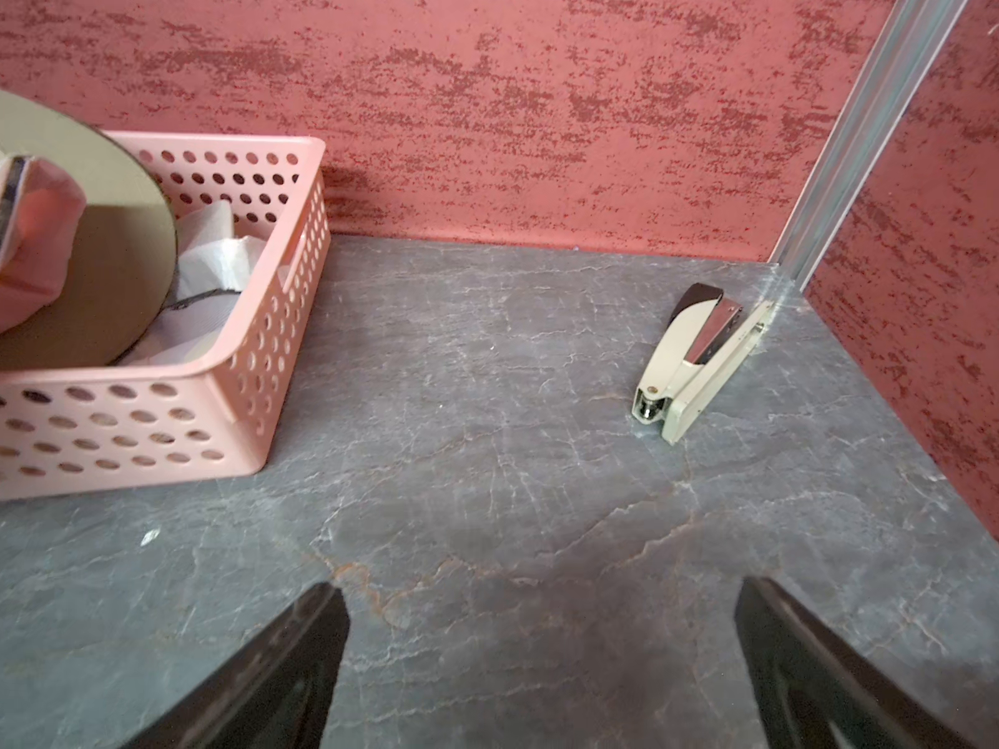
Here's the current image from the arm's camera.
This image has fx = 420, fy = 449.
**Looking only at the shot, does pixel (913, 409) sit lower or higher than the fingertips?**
Higher.

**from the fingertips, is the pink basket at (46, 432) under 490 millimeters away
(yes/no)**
Yes.

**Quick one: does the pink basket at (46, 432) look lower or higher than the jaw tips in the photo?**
Higher.

